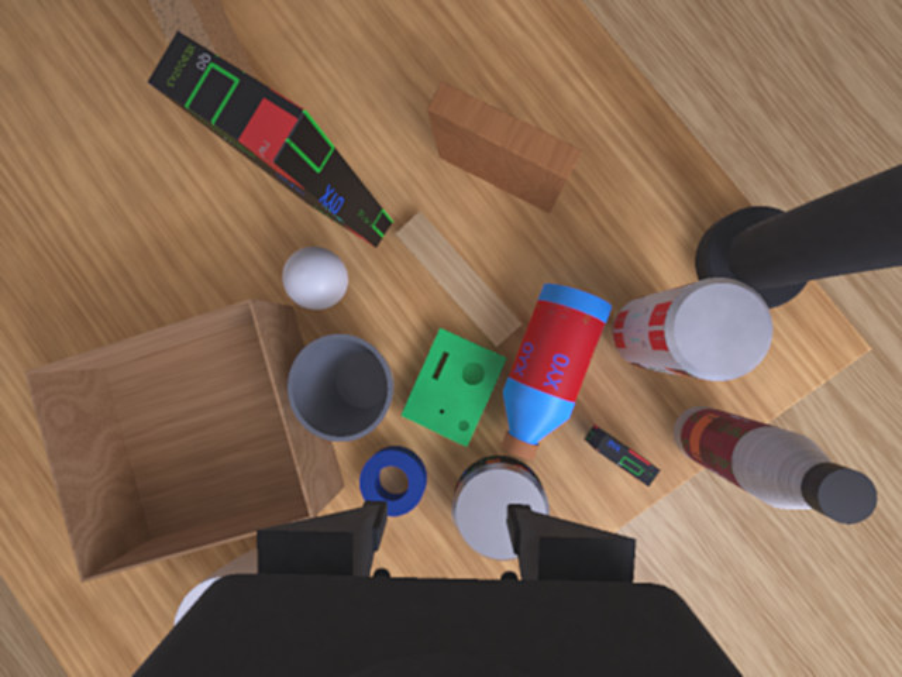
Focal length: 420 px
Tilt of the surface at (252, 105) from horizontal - 0 degrees
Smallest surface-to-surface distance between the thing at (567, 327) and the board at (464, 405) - 0.01 m
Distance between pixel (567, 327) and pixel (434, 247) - 0.14 m
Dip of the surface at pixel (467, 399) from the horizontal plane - 0 degrees
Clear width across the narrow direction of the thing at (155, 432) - 0.18 m
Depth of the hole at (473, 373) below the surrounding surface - 0.01 m
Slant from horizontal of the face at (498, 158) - 90 degrees
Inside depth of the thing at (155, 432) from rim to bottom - 0.07 m
